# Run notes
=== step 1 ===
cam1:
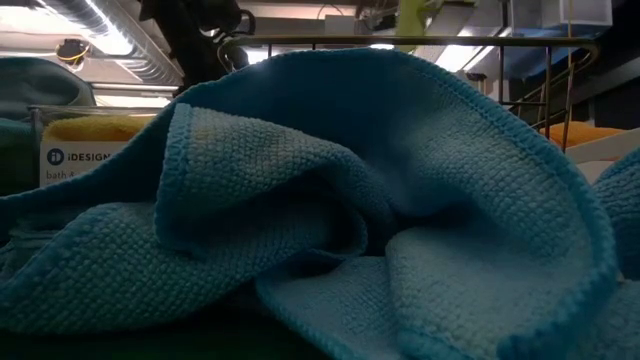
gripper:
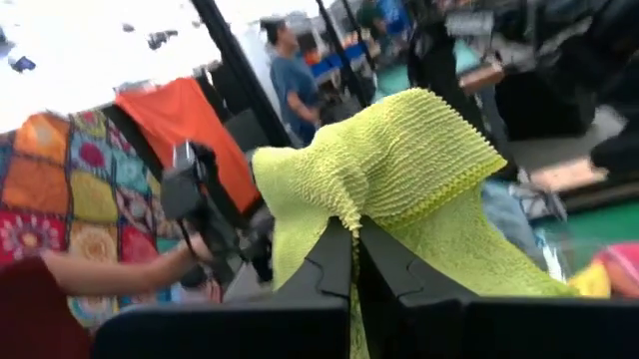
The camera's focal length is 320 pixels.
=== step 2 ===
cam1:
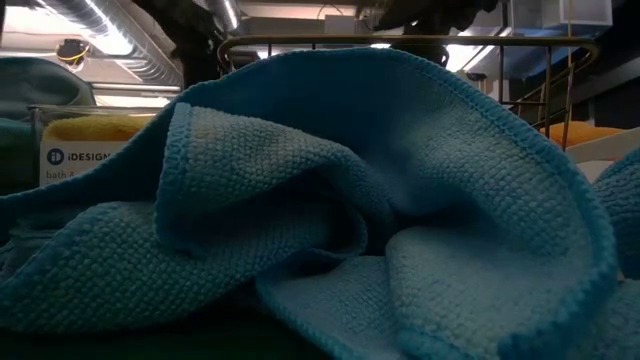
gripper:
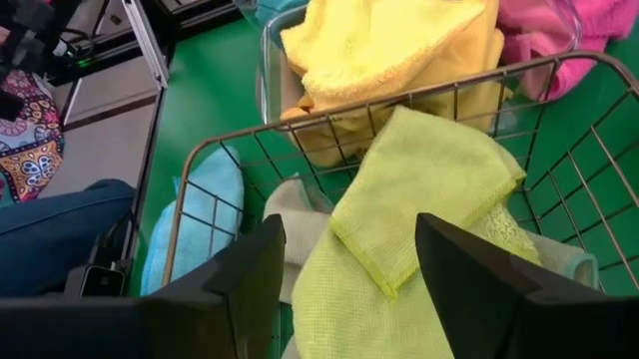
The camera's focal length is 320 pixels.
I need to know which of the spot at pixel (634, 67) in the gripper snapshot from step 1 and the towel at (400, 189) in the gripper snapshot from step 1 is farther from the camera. Farther: the spot at pixel (634, 67) in the gripper snapshot from step 1
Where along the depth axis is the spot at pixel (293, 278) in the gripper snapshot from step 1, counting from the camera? 0.2 feet from the camera.
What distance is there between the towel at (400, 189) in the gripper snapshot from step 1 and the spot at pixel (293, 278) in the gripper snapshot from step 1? Just about 0.2 feet.
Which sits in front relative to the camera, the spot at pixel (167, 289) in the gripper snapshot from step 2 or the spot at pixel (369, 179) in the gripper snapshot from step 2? That would be the spot at pixel (167, 289) in the gripper snapshot from step 2.
